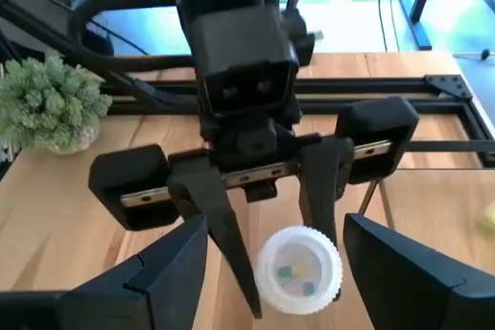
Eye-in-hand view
claw tip to the white cap near (x=298, y=271) distance	2 cm.
